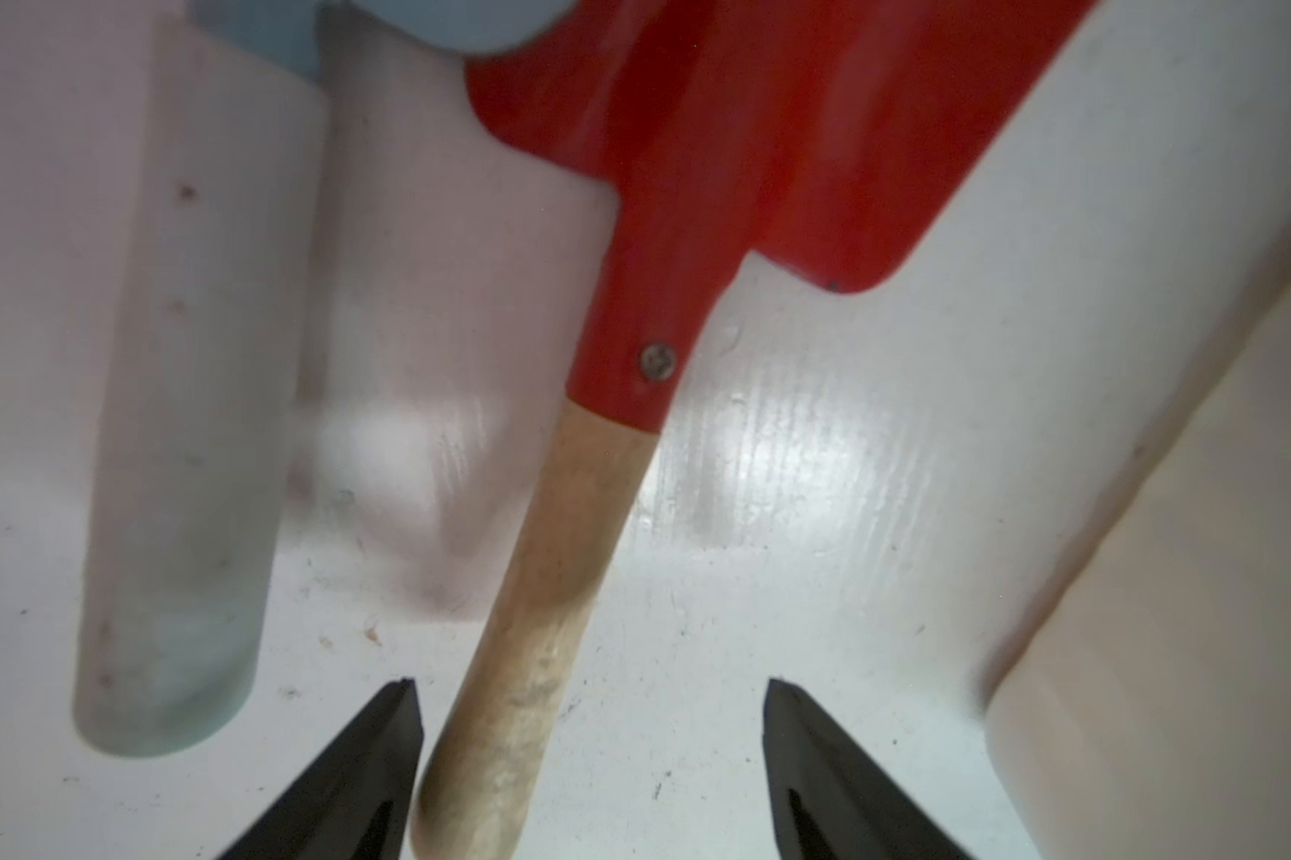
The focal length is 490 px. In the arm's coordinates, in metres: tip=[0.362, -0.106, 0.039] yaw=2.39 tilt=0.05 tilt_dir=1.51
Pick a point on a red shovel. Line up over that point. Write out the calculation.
Red shovel: at (756, 138)
Going straight down, the gripper lands at: (583, 597)
Offset right in the image: about 0.024 m
Offset up in the image: about 0.090 m
Image right, in the arm's axes = (cos(yaw), sin(yaw)) = (cos(2.39), sin(2.39)) = (-0.731, 0.683)
Image up, in the arm's axes = (-sin(yaw), cos(yaw)) = (-0.683, -0.731)
Move = offset right * image right + offset up * image up = 0.024 * (-0.731, 0.683) + 0.090 * (-0.683, -0.731) = (-0.079, -0.049) m
New position = tip + move = (0.362, -0.106) + (-0.079, -0.049) = (0.283, -0.155) m
Length of the move = sqrt((-0.079)^2 + (-0.049)^2) = 0.093 m
Already lined up (within 0.02 m)? 0.093 >= 0.02, so no
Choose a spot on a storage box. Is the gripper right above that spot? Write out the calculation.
Storage box: at (1140, 689)
Going straight down, the gripper lands at: (583, 597)
Offset right in the image: about 0.108 m
Offset up in the image: about 0.002 m
Image right, in the arm's axes = (cos(yaw), sin(yaw)) = (cos(2.39), sin(2.39)) = (-0.731, 0.683)
Image up, in the arm's axes = (-sin(yaw), cos(yaw)) = (-0.683, -0.731)
Move = offset right * image right + offset up * image up = 0.108 * (-0.731, 0.683) + 0.002 * (-0.683, -0.731) = (-0.080, 0.072) m
New position = tip + move = (0.362, -0.106) + (-0.080, 0.072) = (0.282, -0.034) m
Length of the move = sqrt((-0.080)^2 + 0.072^2) = 0.108 m
Lined up (within 0.02 m)? 0.108 >= 0.02, so no
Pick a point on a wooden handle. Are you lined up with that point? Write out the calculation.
Wooden handle: at (537, 609)
Going straight down, the gripper lands at: (583, 597)
Offset right in the image: about -0.008 m
Offset up in the image: about 0.028 m, after correcting for the viewing angle (in raw pixels, the point is below the landing spot)
Image right, in the arm's axes = (cos(yaw), sin(yaw)) = (cos(2.39), sin(2.39)) = (-0.731, 0.683)
Image up, in the arm's axes = (-sin(yaw), cos(yaw)) = (-0.683, -0.731)
Move = offset right * image right + offset up * image up = -0.008 * (-0.731, 0.683) + 0.028 * (-0.683, -0.731) = (-0.013, -0.026) m
New position = tip + move = (0.362, -0.106) + (-0.013, -0.026) = (0.349, -0.132) m
Length of the move = sqrt((-0.013)^2 + (-0.026)^2) = 0.029 m
Lined up (within 0.02 m)? 0.029 >= 0.02, so no
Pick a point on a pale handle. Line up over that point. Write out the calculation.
Pale handle: at (178, 534)
Going straight down, the gripper lands at: (583, 597)
Offset right in the image: about -0.056 m
Offset up in the image: about 0.046 m
Image right, in the arm's axes = (cos(yaw), sin(yaw)) = (cos(2.39), sin(2.39)) = (-0.731, 0.683)
Image up, in the arm's axes = (-sin(yaw), cos(yaw)) = (-0.683, -0.731)
Move = offset right * image right + offset up * image up = -0.056 * (-0.731, 0.683) + 0.046 * (-0.683, -0.731) = (0.010, -0.072) m
New position = tip + move = (0.362, -0.106) + (0.010, -0.072) = (0.372, -0.178) m
Length of the move = sqrt(0.010^2 + (-0.072)^2) = 0.073 m
Already lined up (within 0.02 m)? 0.073 >= 0.02, so no
